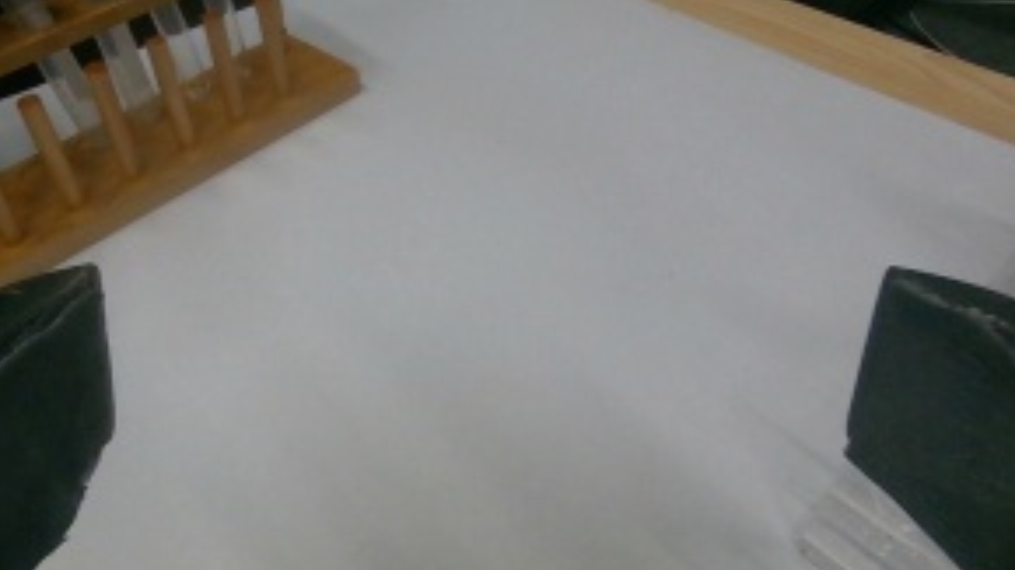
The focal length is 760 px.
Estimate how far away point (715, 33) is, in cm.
44.4
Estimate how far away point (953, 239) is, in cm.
31.1
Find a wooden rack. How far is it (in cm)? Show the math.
Pixel: (43, 208)
Edges: (40, 28), (120, 226)
Apparent size = √((120 − 40)² + (226 − 28)²) = 214 px
True size ≈ 9.2 cm
Depth = focal length × true size / apparent size = 760 × 9.2 / 214 = 32.7 cm
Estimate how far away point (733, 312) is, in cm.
29.3
